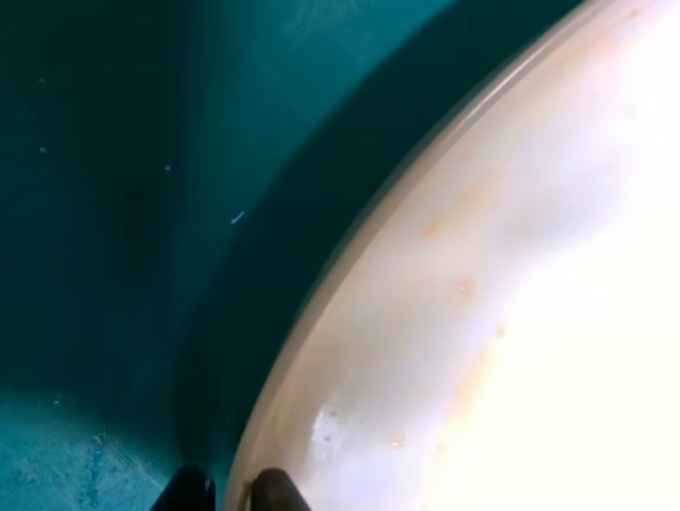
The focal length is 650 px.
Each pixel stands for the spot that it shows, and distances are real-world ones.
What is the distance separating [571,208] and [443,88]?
0.024m

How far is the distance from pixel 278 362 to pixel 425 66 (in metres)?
0.044

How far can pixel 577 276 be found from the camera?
97 mm

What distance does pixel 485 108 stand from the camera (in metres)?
0.086

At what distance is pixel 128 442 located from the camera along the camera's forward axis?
0.092m

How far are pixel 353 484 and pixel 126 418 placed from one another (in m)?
0.036

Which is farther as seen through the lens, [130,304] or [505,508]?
[505,508]

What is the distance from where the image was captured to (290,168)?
0.084 m

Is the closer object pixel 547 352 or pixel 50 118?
pixel 50 118

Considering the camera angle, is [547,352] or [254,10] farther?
[547,352]

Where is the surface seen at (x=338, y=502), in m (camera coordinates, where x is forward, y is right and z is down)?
(0.101, -0.001, 0.038)

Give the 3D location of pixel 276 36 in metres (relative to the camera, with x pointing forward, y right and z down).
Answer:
(0.079, -0.008, -0.026)

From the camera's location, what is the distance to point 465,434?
0.335ft

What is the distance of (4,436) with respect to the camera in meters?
0.087

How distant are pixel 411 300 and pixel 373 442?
0.076 ft

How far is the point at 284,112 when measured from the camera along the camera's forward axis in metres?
0.082

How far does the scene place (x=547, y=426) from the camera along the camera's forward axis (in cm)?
10.6

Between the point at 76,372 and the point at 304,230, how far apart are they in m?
0.038

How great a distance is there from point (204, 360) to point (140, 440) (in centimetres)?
1.7

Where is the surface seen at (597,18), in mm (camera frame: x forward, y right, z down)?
(86, 31, -29)

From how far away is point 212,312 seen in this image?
8.8 cm
